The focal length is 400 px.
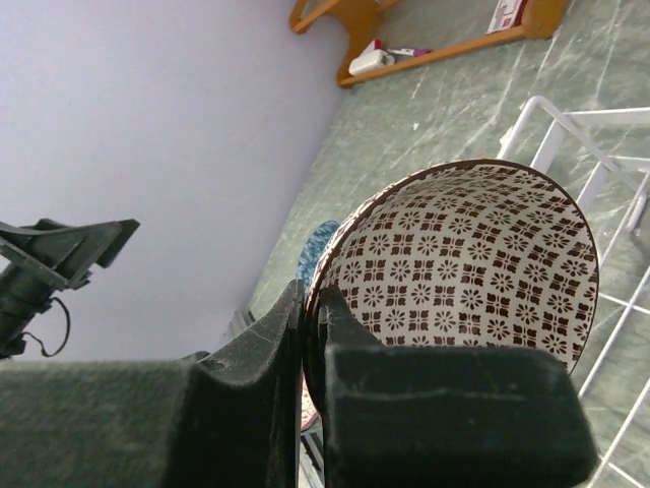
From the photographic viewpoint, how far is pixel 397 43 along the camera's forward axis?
73.0 centimetres

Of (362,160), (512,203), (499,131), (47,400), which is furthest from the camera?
(362,160)

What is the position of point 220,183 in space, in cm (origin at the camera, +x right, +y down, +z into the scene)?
(-23.5, -12.1, 83.9)

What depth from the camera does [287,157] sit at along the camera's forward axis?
2.893 feet

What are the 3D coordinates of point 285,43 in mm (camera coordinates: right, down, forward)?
(-97, -409, 821)

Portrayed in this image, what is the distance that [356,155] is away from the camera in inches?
27.91

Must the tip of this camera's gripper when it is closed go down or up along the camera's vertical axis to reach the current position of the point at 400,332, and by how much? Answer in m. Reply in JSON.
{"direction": "down", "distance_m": 0.028}

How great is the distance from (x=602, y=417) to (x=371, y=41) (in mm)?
794

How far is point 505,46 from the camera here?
48.0cm

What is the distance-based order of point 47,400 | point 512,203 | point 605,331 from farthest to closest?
point 605,331 → point 512,203 → point 47,400

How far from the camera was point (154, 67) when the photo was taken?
29.18 inches

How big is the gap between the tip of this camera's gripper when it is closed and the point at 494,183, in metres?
0.083

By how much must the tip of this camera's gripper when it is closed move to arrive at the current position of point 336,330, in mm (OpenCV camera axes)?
(4, 4, -56)

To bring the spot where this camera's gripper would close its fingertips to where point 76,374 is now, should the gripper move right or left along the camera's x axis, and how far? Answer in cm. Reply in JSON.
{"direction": "left", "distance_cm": 1.8}

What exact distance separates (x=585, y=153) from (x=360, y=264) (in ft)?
0.916

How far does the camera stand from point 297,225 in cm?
82.3

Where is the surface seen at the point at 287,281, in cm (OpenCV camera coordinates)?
(-8.5, 7.6, 76.1)

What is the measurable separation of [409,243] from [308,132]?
74.5cm

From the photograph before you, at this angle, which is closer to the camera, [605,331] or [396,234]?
[396,234]

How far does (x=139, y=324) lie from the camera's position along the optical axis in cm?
84.5

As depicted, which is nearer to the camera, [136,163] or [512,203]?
[512,203]

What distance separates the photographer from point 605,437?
0.843ft

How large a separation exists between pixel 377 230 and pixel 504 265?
2.63 inches

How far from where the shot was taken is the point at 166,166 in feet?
2.592

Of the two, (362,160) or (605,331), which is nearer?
(605,331)

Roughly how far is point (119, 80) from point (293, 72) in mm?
334

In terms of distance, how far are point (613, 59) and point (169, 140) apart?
71.7cm
